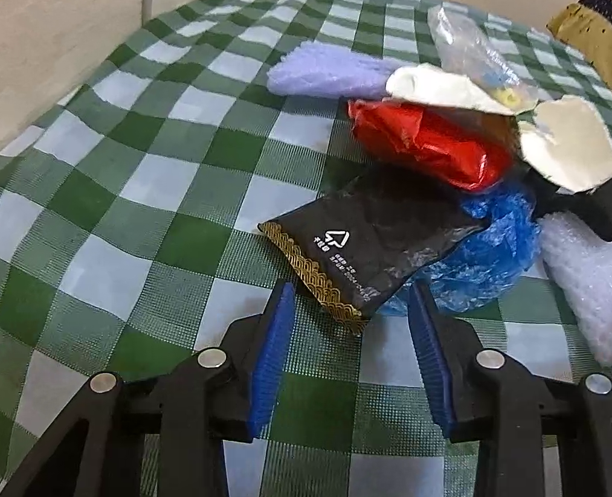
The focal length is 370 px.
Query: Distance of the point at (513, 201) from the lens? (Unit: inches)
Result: Roughly 6.2 in from the viewpoint.
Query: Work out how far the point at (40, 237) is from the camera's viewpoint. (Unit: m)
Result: Around 0.132 m.
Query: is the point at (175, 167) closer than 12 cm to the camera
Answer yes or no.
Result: No
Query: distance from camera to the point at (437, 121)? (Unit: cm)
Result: It's roughly 15.3 cm from the lens.
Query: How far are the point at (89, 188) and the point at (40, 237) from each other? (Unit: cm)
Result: Looks like 3.5 cm.
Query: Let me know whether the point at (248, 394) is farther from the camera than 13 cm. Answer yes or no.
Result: No
